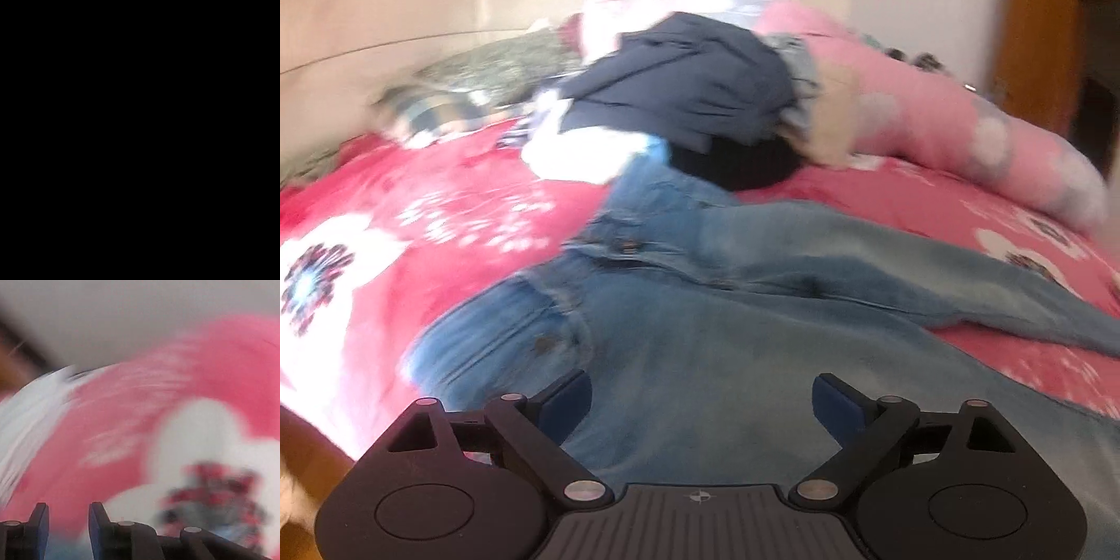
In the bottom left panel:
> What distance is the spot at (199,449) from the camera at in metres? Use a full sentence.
The depth of the spot at (199,449) is 0.247 m.
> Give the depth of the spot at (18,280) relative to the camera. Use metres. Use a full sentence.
The photo places the spot at (18,280) at a depth of 1.593 m.
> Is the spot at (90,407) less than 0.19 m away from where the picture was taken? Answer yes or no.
no
